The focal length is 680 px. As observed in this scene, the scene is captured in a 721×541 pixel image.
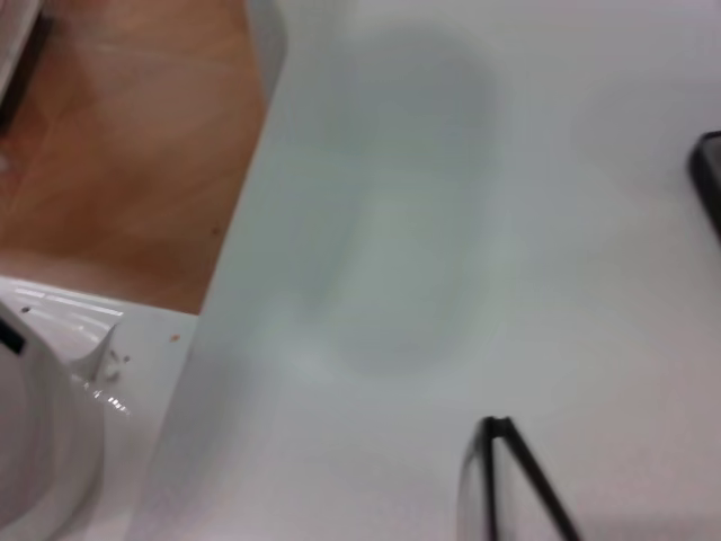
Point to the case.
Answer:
(710, 182)

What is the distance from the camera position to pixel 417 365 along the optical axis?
25.0cm

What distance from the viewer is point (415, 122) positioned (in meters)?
0.292

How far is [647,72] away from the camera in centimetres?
30.8

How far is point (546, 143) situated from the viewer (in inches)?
11.44

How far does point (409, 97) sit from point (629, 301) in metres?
0.124

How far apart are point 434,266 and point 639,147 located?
4.17 inches

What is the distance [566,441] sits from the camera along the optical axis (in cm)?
23.9

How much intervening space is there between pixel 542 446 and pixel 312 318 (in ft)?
0.308

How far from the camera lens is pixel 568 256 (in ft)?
0.885

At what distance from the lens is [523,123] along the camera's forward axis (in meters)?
0.294

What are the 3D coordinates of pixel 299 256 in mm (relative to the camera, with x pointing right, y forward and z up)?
(-27, 266, 6)

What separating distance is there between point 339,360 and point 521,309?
0.072 m

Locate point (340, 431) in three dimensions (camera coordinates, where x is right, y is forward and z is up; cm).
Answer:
(-1.0, 24.0, -5.6)

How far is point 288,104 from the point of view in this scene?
0.960 feet
